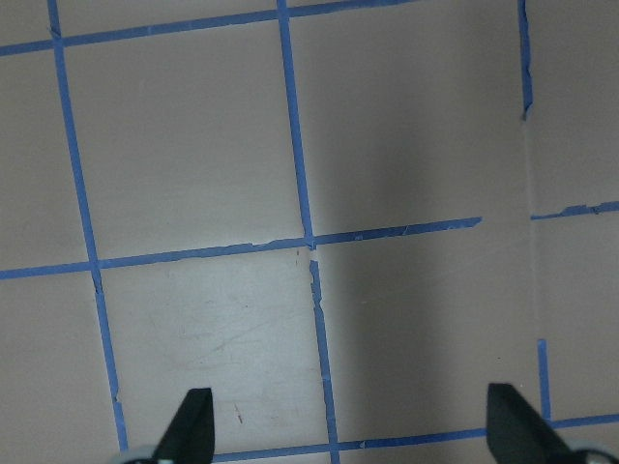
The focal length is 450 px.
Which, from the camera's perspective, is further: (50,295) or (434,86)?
(50,295)

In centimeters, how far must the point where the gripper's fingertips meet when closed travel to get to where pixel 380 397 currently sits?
37.2

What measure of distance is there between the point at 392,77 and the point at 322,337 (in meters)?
0.289

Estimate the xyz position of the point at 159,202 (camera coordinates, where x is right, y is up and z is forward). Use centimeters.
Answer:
(-16.5, 3.4, 48.5)

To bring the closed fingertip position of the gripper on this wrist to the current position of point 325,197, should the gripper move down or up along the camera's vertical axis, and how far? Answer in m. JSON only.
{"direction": "up", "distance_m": 0.096}

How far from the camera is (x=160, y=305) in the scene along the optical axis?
0.498 meters

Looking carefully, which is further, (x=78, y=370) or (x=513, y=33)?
(x=78, y=370)

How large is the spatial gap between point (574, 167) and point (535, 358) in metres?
0.211

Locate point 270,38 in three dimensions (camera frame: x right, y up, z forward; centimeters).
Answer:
(-4.3, 20.2, 46.3)

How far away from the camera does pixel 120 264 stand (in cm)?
49.3

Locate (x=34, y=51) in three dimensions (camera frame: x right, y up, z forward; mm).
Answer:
(-292, 192, 469)

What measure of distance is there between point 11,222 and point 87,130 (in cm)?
13.4

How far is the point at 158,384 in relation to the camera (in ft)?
1.665

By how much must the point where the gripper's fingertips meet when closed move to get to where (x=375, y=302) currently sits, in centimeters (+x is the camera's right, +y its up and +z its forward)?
(5.7, -1.8, 33.2)

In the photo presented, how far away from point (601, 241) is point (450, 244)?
0.161 m

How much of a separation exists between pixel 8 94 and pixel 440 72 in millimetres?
456

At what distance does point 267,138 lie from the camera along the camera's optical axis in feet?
1.558

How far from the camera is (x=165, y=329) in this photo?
1.641 ft

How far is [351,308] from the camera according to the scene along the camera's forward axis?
1.620 ft

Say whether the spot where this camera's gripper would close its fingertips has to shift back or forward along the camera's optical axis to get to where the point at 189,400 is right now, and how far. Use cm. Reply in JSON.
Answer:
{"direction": "back", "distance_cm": 2.4}

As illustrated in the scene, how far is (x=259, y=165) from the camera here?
478 millimetres

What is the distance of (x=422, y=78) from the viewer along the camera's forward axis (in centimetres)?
46.5

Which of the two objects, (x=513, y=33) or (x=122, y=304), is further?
(x=122, y=304)

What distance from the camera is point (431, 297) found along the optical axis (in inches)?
19.30

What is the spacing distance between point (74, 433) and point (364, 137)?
469mm
